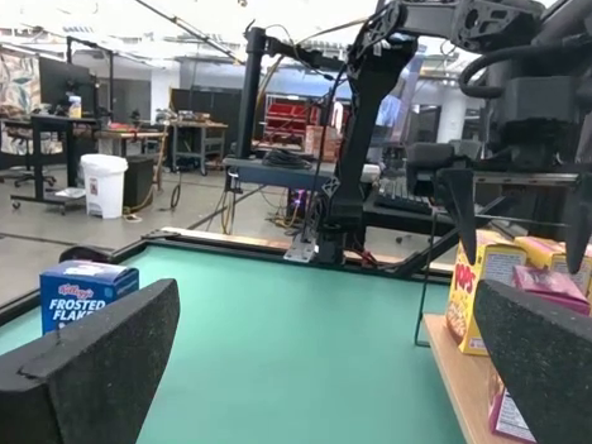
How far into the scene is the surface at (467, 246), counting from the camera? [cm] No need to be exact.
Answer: Its depth is about 38 cm.
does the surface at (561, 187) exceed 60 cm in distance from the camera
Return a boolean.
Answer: false
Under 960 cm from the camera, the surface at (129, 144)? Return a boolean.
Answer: true
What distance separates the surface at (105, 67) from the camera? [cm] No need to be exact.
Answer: 531 cm or so.
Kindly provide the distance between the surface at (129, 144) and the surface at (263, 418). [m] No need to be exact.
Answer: My estimate is 5.54 m.
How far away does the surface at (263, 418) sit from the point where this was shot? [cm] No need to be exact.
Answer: Approximately 38 cm.
